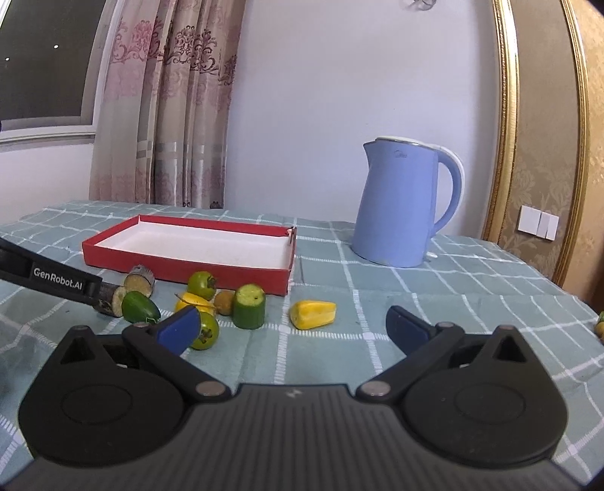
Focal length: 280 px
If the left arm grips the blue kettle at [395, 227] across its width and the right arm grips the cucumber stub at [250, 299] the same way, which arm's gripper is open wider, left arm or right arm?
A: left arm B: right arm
A
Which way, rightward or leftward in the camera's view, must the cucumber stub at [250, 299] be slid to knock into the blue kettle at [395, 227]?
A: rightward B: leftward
A
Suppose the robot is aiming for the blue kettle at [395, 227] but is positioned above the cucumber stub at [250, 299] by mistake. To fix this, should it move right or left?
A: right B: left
A
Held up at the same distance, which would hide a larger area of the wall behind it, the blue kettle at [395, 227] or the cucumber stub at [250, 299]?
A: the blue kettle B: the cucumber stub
A
